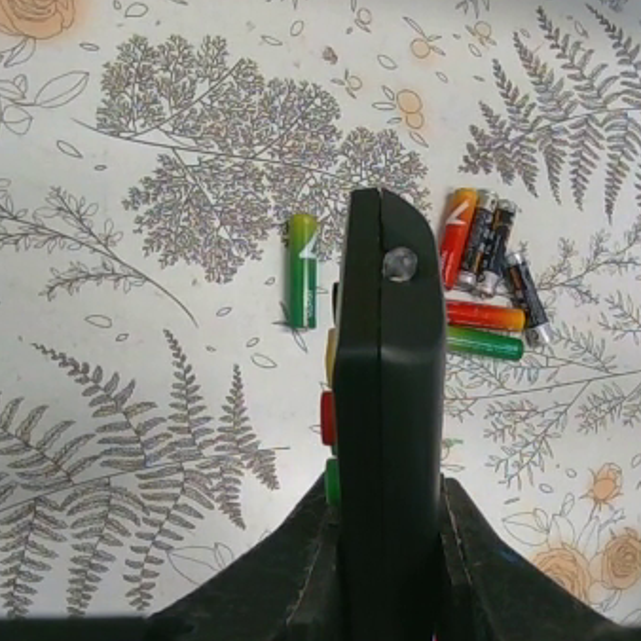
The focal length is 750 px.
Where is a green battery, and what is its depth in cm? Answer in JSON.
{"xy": [304, 226], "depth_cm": 27.9}
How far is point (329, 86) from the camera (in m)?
0.29
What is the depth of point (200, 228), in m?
0.27
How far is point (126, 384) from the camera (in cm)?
26.1
